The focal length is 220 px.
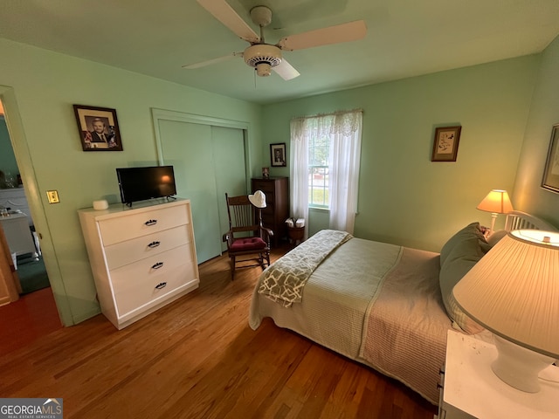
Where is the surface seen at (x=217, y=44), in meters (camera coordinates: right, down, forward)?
(-0.50, -1.33, 1.76)

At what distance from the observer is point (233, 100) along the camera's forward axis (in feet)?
11.0

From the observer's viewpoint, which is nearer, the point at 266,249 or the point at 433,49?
the point at 433,49

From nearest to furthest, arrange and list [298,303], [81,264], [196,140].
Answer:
[298,303] < [81,264] < [196,140]

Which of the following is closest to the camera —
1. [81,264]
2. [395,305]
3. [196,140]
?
[395,305]

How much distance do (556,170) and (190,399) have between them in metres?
2.97

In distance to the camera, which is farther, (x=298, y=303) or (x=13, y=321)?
(x=13, y=321)

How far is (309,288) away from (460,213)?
7.24 feet

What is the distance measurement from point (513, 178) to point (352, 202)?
1.69 m

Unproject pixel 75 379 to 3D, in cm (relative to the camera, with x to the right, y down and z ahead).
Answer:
(-146, 121, 155)

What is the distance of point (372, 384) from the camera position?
1.48 meters

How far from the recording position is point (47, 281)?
277 cm

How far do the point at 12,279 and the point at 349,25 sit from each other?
3.97 meters

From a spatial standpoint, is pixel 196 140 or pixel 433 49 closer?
pixel 433 49

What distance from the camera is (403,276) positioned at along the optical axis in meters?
1.78

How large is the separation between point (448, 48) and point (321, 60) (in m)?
1.09

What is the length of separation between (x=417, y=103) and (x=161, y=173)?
10.2ft

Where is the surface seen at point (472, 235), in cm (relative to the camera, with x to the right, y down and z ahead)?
(156, 21, 176)

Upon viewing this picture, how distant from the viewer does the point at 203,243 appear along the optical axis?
329 cm

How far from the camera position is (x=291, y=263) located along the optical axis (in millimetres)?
1983

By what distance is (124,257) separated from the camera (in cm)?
195

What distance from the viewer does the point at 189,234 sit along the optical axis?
8.15 feet

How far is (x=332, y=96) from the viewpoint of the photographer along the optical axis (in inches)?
124
